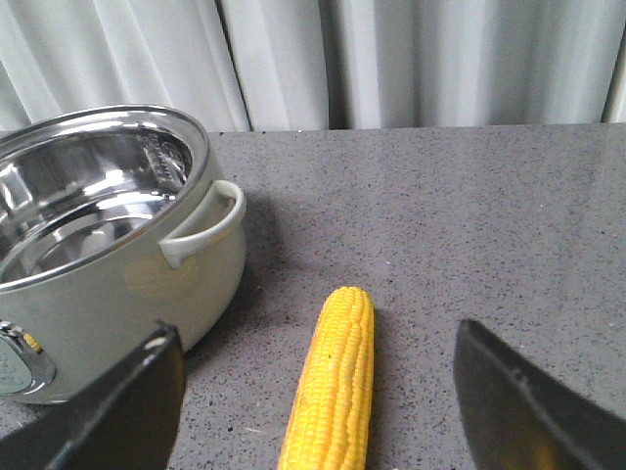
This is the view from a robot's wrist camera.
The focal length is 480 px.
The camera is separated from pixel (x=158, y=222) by 30.6 centimetres.
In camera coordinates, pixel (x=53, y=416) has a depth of 7.8 centimetres.
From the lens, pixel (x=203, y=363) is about 38.1 centimetres away.
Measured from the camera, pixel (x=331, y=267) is 44.5 centimetres away.
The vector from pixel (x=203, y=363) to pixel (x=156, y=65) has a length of 42.8 centimetres.
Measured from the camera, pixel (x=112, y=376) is 9.1 centimetres away.
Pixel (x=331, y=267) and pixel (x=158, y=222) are 18.4 centimetres apart.
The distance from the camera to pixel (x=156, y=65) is 63.8 centimetres.
